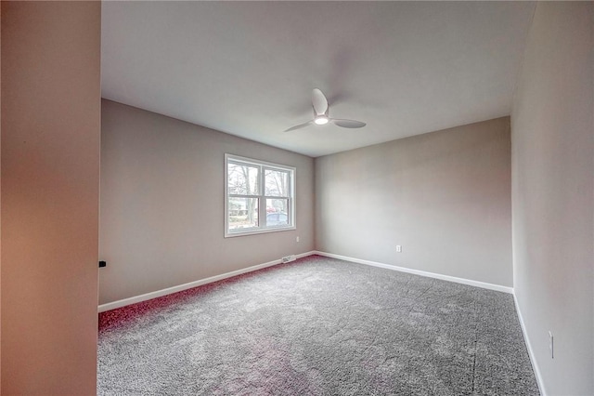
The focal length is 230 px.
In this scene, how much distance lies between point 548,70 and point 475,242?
2.93 meters

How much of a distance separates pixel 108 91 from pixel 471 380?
419cm

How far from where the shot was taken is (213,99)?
9.04 feet

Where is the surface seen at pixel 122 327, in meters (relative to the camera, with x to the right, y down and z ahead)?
(-1.75, 1.29, 2.33)

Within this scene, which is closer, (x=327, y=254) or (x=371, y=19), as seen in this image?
(x=371, y=19)

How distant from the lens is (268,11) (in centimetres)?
153

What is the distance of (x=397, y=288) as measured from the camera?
3.39 meters

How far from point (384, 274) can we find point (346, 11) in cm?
377

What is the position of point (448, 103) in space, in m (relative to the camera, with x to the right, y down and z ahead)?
(1.86, -1.16, 2.87)

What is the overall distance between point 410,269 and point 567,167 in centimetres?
351

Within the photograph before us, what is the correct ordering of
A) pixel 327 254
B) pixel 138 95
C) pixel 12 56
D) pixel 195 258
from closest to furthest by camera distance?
pixel 12 56, pixel 138 95, pixel 195 258, pixel 327 254

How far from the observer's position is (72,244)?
2.53 ft

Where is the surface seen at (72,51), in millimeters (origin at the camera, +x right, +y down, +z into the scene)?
(-752, -490, 784)

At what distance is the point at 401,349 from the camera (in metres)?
1.98

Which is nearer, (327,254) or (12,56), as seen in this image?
(12,56)

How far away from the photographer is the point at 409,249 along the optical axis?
4176mm

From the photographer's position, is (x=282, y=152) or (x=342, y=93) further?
(x=282, y=152)

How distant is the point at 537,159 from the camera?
1577 mm

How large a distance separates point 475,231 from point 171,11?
4409mm

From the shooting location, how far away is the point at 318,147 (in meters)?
4.82

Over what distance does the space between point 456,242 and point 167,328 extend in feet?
13.4

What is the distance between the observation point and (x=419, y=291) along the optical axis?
3279 mm

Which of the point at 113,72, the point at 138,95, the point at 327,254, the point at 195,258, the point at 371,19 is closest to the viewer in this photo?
the point at 371,19
